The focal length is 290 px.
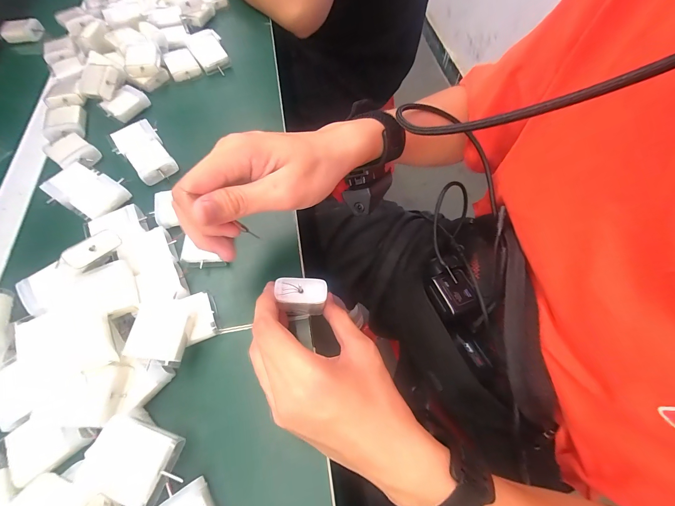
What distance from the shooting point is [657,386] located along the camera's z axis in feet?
0.644

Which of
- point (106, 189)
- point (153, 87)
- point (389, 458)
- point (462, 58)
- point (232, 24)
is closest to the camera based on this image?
point (389, 458)

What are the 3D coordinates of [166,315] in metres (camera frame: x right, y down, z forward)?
(-0.147, 0.053, 0.251)

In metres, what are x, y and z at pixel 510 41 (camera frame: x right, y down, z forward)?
(0.778, -0.953, 1.320)

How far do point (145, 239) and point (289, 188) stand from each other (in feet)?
0.618

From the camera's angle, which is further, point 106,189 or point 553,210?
point 106,189

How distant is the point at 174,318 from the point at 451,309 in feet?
0.935

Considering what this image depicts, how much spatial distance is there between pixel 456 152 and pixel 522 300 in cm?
19.7

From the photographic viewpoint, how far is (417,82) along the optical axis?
5.821 feet

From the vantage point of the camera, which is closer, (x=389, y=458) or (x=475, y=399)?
(x=389, y=458)

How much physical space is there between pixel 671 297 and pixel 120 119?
578 millimetres

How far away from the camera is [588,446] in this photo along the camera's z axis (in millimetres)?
266

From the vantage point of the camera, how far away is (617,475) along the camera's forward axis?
243 millimetres

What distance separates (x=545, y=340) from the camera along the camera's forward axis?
0.945 feet

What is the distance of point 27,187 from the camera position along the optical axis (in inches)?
13.55

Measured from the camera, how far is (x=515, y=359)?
0.939ft

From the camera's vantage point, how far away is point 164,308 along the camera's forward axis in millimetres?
255

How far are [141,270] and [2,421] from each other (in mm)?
143

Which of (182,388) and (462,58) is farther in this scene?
(462,58)

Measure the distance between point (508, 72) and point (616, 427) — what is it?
1.059 ft

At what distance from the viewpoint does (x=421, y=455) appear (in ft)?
0.642

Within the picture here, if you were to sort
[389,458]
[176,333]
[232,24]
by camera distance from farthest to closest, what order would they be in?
[232,24], [176,333], [389,458]

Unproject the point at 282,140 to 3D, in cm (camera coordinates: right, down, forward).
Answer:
(-3.9, -8.0, 20.7)
